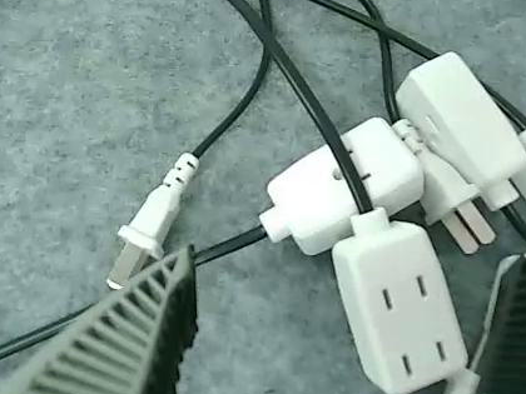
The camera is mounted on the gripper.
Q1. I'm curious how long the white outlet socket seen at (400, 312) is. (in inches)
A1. 1.7

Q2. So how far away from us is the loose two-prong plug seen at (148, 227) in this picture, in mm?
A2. 180

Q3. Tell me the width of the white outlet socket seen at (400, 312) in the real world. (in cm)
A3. 3.0

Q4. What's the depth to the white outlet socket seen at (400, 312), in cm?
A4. 15.8

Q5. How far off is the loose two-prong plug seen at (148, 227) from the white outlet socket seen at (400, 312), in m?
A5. 0.081

